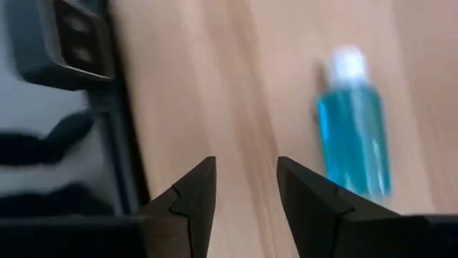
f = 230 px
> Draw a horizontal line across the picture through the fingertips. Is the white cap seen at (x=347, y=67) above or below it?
above
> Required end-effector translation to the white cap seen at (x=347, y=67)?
right: 6.4 cm / up: 4.0 cm / forward: 5.3 cm
